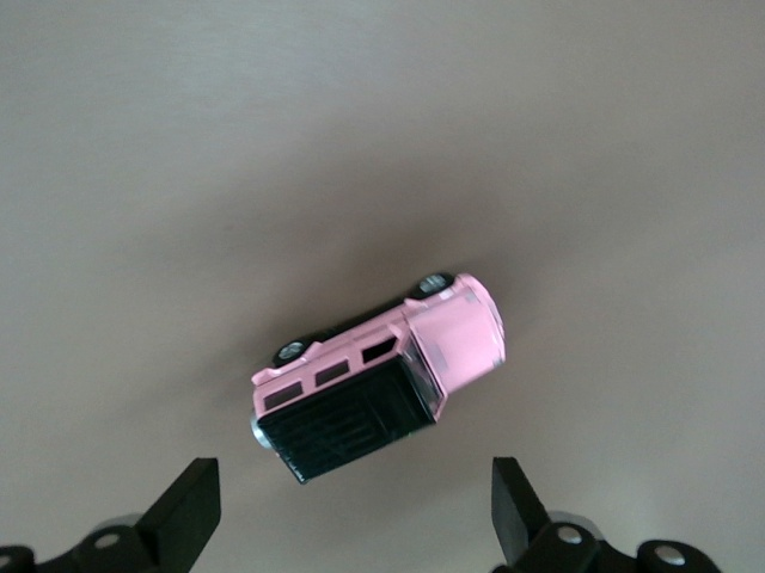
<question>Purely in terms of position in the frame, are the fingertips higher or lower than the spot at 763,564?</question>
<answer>higher</answer>
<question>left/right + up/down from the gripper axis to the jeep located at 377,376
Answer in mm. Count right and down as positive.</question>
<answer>6, -22</answer>
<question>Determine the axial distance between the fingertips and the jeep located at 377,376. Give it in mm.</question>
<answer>40</answer>
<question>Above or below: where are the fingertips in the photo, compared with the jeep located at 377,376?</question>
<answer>below</answer>
